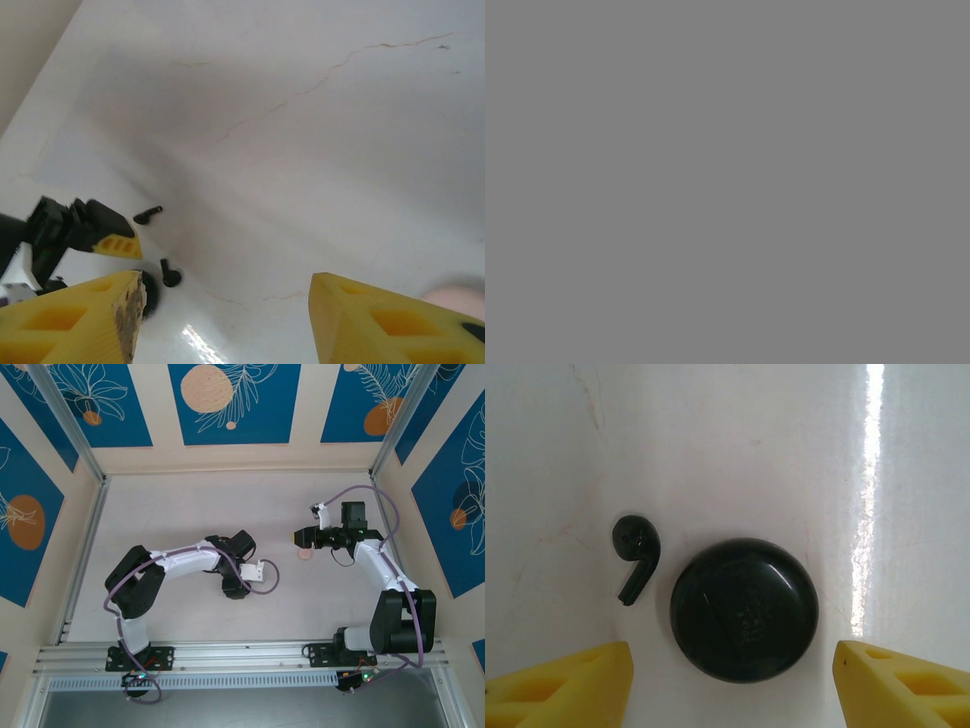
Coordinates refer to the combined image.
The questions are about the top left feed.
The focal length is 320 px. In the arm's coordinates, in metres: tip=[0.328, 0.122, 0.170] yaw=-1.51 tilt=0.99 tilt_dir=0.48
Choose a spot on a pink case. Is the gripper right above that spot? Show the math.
Pink case: at (451, 296)
Spot straight below the gripper: (345, 301)
Offset right in the picture ≈ 0.060 m
Offset up in the picture ≈ 0.002 m
Picture right, in the arm's axes = (cos(yaw), sin(yaw)) = (cos(-1.51), sin(-1.51)) = (0.061, -0.998)
Picture up, in the arm's axes = (-sin(yaw), cos(yaw)) = (0.998, 0.061)
Move = offset right × picture right + offset up × picture up = 0.060 × (0.061, -0.998) + 0.002 × (0.998, 0.061) = (0.006, -0.060) m
New position = tip + move = (0.328, 0.122) + (0.006, -0.060) = (0.334, 0.062) m
Length of the move = √(0.006² + (-0.060)²) = 0.060 m
Lined up (within 0.02 m)? 0.060 ≥ 0.02, so no
